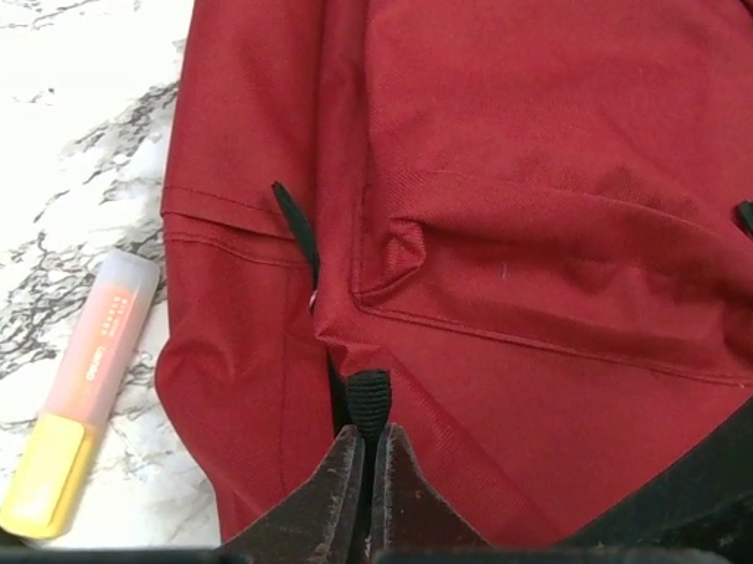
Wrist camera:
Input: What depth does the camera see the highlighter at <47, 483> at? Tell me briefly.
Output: About 237 mm.
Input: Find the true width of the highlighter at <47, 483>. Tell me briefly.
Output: roughly 24 mm
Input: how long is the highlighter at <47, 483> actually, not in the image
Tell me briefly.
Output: I'd say 118 mm.
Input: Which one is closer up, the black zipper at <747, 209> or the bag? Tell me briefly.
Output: The nearer one is the bag.
